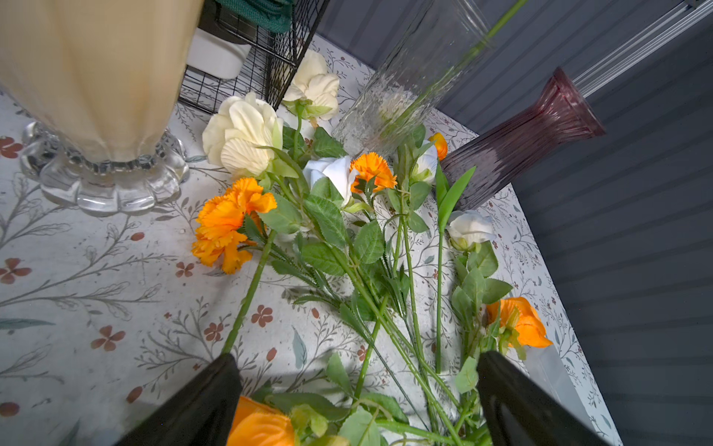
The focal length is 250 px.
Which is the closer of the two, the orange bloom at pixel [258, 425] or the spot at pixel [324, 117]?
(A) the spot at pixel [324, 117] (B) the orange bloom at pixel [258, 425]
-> (B) the orange bloom at pixel [258, 425]
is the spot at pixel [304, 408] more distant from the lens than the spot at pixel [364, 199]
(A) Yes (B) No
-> (B) No
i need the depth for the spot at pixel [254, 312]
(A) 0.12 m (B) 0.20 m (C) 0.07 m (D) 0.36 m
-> (B) 0.20 m
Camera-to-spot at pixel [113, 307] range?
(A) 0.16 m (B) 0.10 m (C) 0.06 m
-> (A) 0.16 m
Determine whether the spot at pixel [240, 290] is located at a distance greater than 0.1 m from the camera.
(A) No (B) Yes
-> (B) Yes
